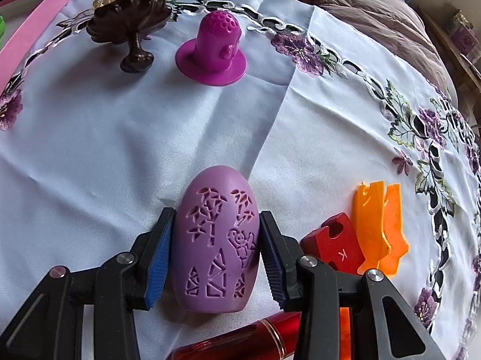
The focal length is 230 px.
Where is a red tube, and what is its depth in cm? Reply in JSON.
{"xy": [237, 347], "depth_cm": 7.8}
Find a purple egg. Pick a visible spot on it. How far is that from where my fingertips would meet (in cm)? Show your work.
Where the fingertips would meet: at (218, 218), depth ≈ 12.9 cm
Purple egg: at (216, 238), depth ≈ 9.5 cm
Ahead = object depth − fingertip depth = 9.5 − 12.9 = -3.4 cm
Right of the fingertips ≈ -0.1 cm
Down from the fingertips ≈ -0.1 cm
Straight-line distance = √(ahead² + right² + down²) = √((-3.4)² + (-0.1)² + (-0.1)²) = 3.4 cm
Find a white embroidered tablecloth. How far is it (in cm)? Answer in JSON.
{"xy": [112, 140], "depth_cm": 13.3}
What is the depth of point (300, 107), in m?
0.168
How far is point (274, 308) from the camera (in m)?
0.107
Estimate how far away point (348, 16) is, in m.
0.338
